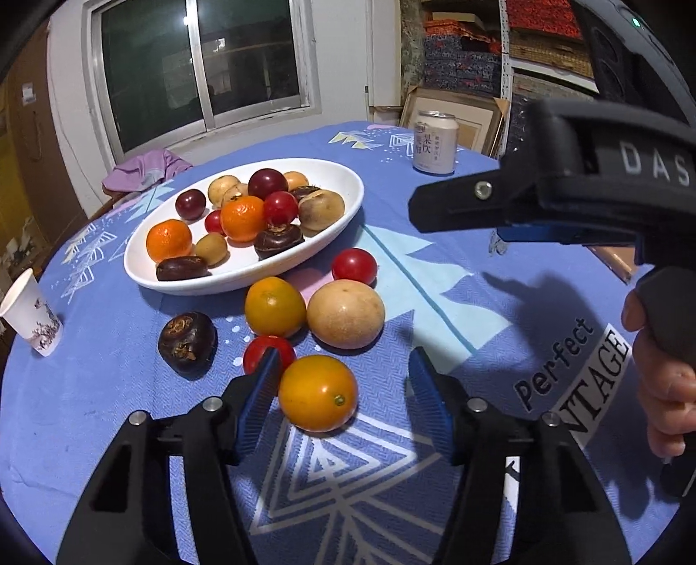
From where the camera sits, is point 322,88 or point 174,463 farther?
point 322,88

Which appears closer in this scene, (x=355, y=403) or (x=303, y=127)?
(x=355, y=403)

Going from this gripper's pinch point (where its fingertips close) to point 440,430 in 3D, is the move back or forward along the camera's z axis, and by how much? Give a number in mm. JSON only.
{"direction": "back", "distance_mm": 57}

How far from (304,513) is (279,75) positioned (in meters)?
1.635

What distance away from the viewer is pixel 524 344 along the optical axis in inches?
5.69

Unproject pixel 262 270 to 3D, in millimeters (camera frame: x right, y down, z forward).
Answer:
(-52, -10, 163)

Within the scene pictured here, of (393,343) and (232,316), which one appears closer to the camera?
(393,343)

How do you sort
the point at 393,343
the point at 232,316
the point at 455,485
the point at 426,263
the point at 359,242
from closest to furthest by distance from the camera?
the point at 455,485
the point at 393,343
the point at 232,316
the point at 426,263
the point at 359,242

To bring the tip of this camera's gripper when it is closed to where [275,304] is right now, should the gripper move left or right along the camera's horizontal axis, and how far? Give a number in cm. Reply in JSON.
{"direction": "left", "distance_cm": 3.8}

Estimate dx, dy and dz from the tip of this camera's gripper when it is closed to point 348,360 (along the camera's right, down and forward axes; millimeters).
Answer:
(3, 9, 25)

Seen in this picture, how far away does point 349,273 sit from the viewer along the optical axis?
0.176m

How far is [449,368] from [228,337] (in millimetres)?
144

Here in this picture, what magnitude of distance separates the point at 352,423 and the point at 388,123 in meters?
1.686

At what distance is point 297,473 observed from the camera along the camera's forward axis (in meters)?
0.108

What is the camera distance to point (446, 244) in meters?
0.226

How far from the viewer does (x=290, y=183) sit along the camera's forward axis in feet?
0.904

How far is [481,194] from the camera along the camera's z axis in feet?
0.224

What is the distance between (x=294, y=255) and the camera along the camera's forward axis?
171mm

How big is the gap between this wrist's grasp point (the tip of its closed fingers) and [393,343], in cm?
4.2

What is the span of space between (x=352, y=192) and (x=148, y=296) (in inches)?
8.83

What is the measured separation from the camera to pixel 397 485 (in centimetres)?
9.9

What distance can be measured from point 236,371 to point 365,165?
34.8 centimetres

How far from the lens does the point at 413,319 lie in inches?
6.79

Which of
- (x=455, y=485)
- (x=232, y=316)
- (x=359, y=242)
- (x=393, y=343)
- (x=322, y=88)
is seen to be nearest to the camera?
(x=455, y=485)

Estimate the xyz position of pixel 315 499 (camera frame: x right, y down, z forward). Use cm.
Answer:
(-1.4, 10.1, 9.7)

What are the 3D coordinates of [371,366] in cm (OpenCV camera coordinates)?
(1.6, 4.7, 15.1)

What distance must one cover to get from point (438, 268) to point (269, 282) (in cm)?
13.0
